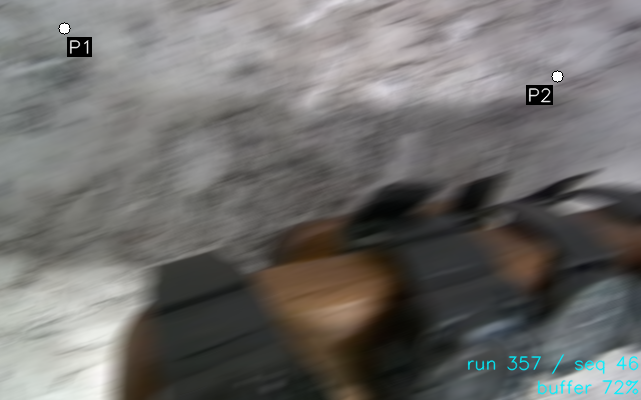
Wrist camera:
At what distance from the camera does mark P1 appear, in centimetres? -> 13.9 centimeters from the camera.
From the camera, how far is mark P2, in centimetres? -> Somewhere near 24.9 centimeters.
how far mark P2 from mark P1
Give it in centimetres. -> Best guess: 25.8 centimeters.
